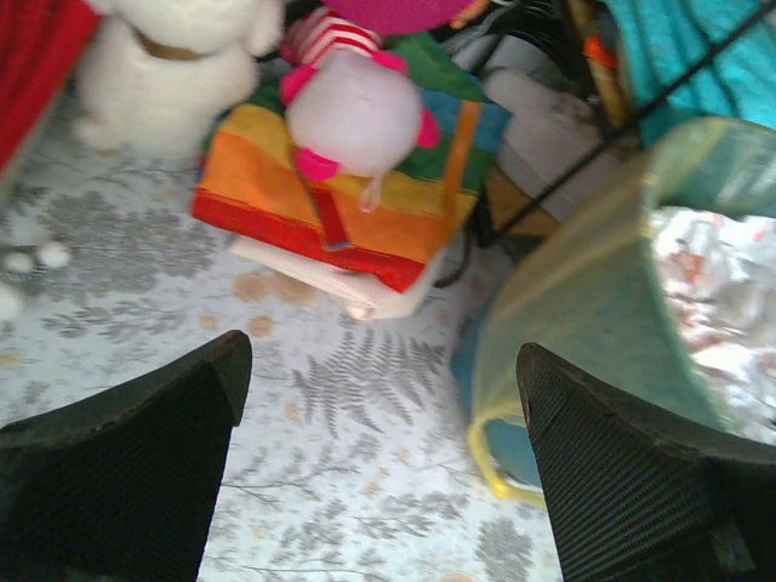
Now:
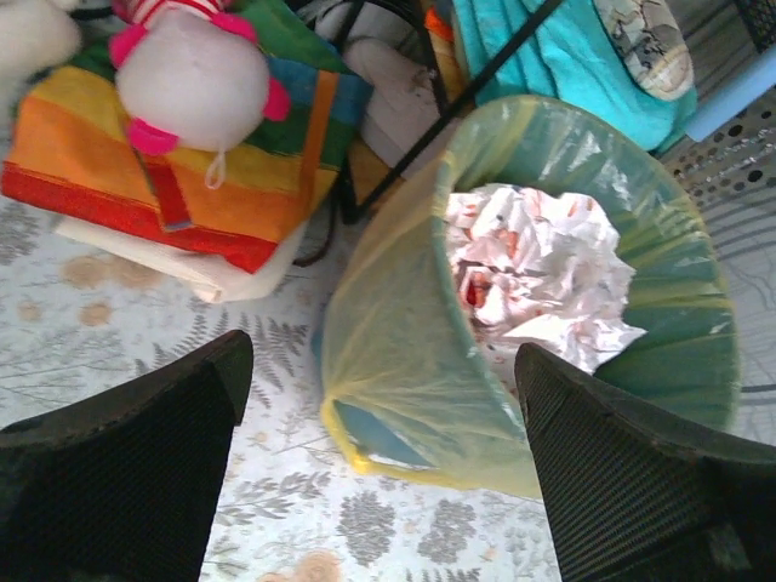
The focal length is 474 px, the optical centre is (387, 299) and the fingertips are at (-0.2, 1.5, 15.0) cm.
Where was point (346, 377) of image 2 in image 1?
[507, 398]
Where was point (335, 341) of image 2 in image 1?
[493, 362]
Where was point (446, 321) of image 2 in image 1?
[661, 343]
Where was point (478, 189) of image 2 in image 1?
[655, 212]
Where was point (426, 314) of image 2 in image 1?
[630, 336]
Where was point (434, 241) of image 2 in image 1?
[644, 263]
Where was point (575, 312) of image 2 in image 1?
[762, 341]
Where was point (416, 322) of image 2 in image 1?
[615, 343]
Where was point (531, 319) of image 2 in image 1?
[708, 347]
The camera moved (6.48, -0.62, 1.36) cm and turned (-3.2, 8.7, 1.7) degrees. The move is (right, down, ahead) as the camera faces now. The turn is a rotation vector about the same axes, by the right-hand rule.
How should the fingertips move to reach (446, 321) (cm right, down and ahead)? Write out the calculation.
Same point in image 1: (661, 343)
Lens distortion: small
With the camera's turn undone = (661, 343) rotated by (3.2, -8.7, -1.7) degrees = (572, 308)
Disparity in x = 572 - 446 = 126 px
Pixels from centre = 572 - 387 = 185 px
Depth = (focal length * move right - pixels from centre * move ahead) / disparity = (474 * 6.48 - 185 * 1.36) / 126 = (3071.52 - 251.6) / 126 = 2819.92 / 126 = 22.4 cm
Right of the camera = (x - centre x) * depth / focal length = (446 - 387) * 22.4 / 474 = 2.8 cm
Down from the camera = (y - centre y) * depth / focal length = (321 - 299) * 22.4 / 474 = 1.0 cm
From the fingertips = (right, down, depth) - fingertips = (2.8, 1.0, 22.4) - (-0.2, 1.5, 15.0) = (3.0, -0.5, 7.4) cm
Between the fingers? no
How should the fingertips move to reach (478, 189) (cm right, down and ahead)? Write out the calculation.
Same point in image 1: (655, 212)
Lens distortion: small
With the camera's turn undone = (655, 212) rotated by (3.2, -8.7, -1.7) degrees = (567, 185)
Disparity in x = 567 - 478 = 89 px
Pixels from centre = 567 - 387 = 180 px
Depth = (focal length * move right - pixels from centre * move ahead) / disparity = (474 * 6.48 - 180 * 1.36) / 89 = (3071.52 - 244.8) / 89 = 2826.72 / 89 = 31.8 cm
Right of the camera = (x - centre x) * depth / focal length = (478 - 387) * 31.8 / 474 = 6.1 cm
Down from the camera = (y - centre y) * depth / focal length = (189 - 299) * 31.8 / 474 = -7.4 cm
From the fingertips = (right, down, depth) - fingertips = (6.1, -7.4, 31.8) - (-0.2, 1.5, 15.0) = (6.3, -8.9, 16.8) cm
Between the fingers? no
